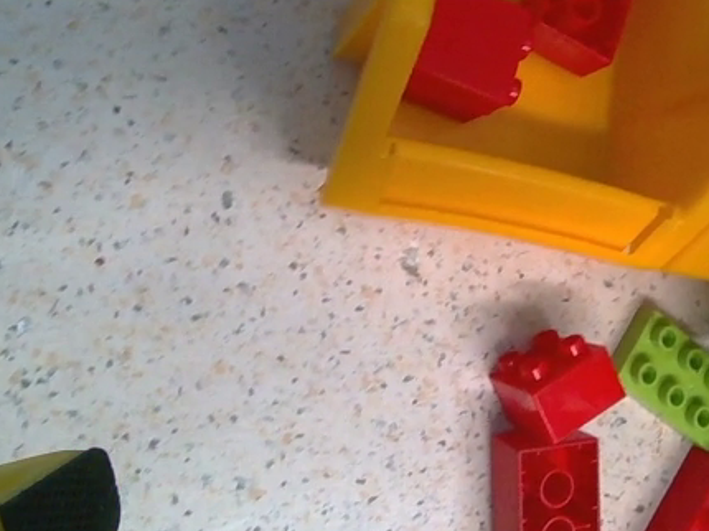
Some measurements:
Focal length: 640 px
the small red brick seen at [558, 381] width, estimated: 4.3 centimetres
the long red brick seen at [548, 530] depth: 21.6 centimetres
which farther the lime green brick seen at [680, 381] or the small red brick seen at [558, 381]: the lime green brick
